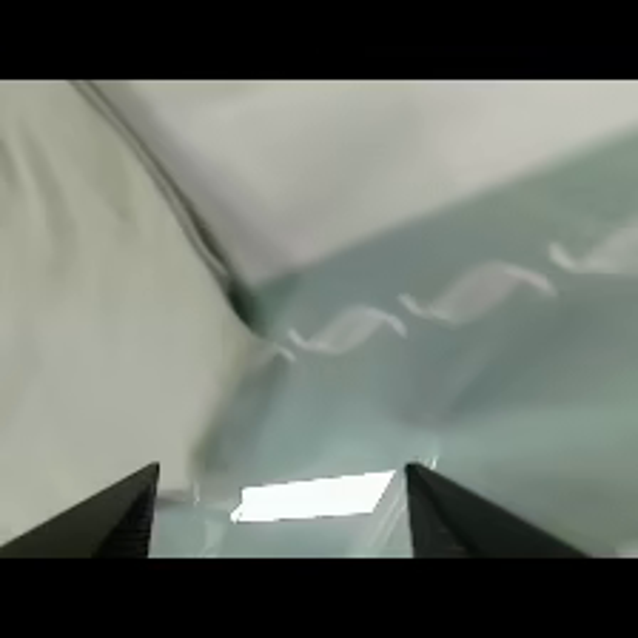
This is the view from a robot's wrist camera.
<question>Does the point at (146,340) or the point at (425,140) sit farther from the camera? Answer in a sentence.</question>
<answer>That's the point at (146,340).</answer>
<question>Is the point at (442,485) less than 330 millimetres out from the lens?</question>
<answer>Yes.</answer>
<question>How far are the point at (442,485) and the point at (49,437) from each other? Answer in a sentence.</question>
<answer>They're about 198 millimetres apart.</answer>
